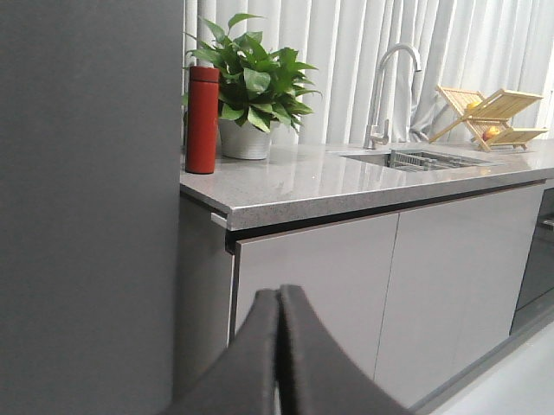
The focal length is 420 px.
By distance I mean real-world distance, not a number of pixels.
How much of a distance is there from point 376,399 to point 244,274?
2.371ft

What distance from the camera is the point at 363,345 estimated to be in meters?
1.04

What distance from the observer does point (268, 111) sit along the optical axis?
105.7cm

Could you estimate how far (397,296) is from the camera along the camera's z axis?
107.9 cm

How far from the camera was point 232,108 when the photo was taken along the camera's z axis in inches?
41.49

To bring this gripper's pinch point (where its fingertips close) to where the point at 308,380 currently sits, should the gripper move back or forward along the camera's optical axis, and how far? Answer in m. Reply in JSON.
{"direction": "back", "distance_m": 0.046}

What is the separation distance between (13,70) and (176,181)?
279 mm

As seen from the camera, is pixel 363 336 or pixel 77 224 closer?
pixel 77 224

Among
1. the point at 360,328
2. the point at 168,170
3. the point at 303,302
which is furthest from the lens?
the point at 360,328

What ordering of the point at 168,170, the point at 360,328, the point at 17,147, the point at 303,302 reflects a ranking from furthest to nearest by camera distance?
the point at 360,328, the point at 168,170, the point at 17,147, the point at 303,302

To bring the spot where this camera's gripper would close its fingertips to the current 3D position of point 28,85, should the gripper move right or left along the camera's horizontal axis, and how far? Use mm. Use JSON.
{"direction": "left", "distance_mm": 287}

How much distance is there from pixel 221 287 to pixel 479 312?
3.624 feet

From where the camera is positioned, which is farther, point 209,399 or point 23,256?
point 23,256

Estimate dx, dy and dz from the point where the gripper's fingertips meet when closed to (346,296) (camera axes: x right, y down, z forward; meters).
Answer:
(0.148, 0.188, 0.838)

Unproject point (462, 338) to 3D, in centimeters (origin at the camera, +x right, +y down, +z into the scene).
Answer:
(62.3, 47.9, 146.0)

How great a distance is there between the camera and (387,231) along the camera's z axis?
39.06 inches

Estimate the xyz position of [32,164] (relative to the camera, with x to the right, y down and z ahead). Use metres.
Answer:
(-0.293, -0.040, 0.504)

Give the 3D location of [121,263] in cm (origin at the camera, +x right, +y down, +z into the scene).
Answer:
(-23.7, 9.7, 63.6)

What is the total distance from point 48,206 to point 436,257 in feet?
3.18

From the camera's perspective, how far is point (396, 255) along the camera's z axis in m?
1.03

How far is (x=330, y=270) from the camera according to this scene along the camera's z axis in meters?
0.91

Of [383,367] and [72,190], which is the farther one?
[383,367]

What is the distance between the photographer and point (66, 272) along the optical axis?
0.56 m

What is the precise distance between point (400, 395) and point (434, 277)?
36.1 centimetres

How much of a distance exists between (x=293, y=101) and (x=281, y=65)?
0.10 metres

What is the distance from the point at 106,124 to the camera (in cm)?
56.3

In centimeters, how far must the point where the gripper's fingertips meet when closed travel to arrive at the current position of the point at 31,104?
49.3
